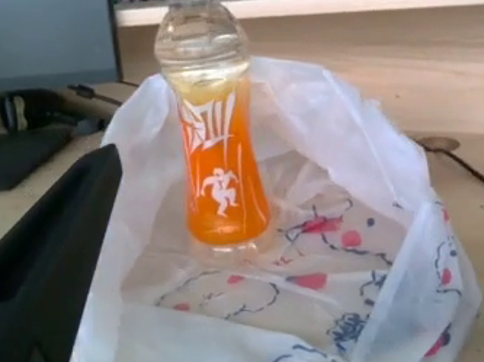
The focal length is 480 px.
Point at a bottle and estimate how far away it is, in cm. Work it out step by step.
Position in the image: (207, 112)
Edges: (178, 97), (251, 84)
Span in the image = sqrt((251 - 178)^2 + (97 - 84)^2) = 74 px
Actual span ≈ 5.4 cm
Depth = focal length * actual span / span in the image = 480 * 5.4 / 74 = 35.0 cm
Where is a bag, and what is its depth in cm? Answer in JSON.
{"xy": [291, 308], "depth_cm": 33.4}
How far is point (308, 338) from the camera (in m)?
0.31
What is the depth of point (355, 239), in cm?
40.1
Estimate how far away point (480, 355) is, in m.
0.28
